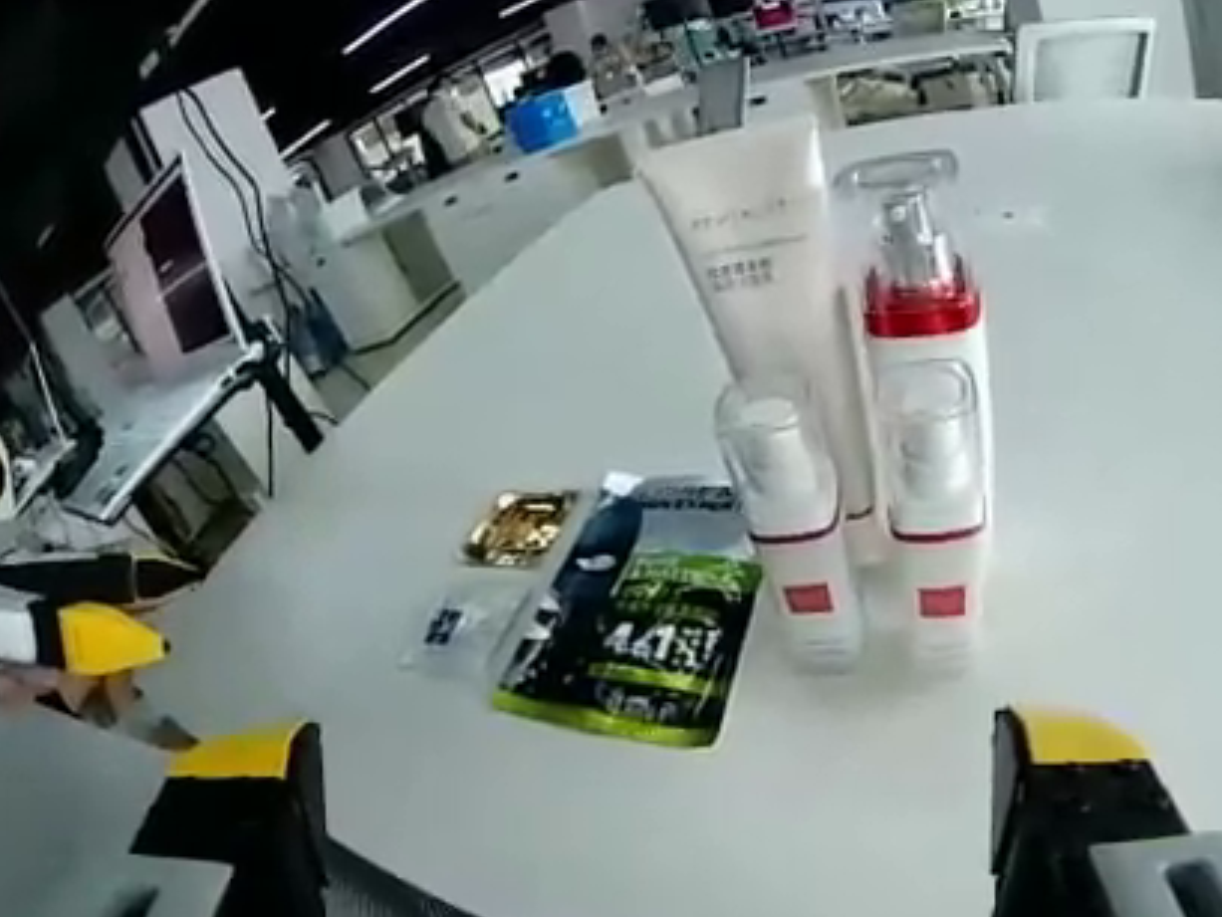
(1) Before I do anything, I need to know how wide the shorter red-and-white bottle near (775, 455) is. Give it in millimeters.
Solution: 27 mm.
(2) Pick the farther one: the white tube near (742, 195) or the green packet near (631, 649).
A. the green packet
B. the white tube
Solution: A
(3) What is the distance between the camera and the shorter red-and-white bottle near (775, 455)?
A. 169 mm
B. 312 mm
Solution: A
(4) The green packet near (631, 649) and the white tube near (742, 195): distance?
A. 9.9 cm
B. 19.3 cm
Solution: B
